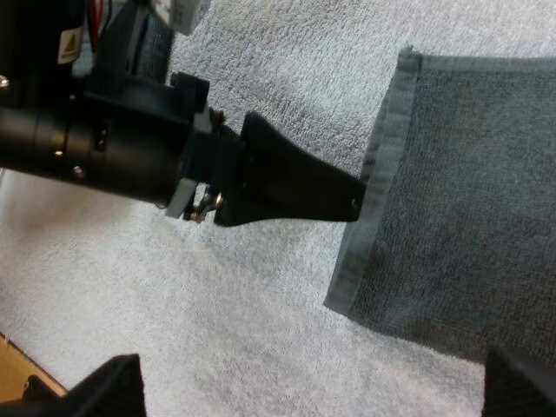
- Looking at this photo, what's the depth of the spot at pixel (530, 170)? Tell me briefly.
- About 0.280 m from the camera.
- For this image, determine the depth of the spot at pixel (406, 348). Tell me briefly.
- 0.305 m or so.
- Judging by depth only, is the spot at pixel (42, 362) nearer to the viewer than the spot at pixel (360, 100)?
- no
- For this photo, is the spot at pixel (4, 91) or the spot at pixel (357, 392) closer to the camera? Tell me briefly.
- The spot at pixel (4, 91) is closer to the camera.
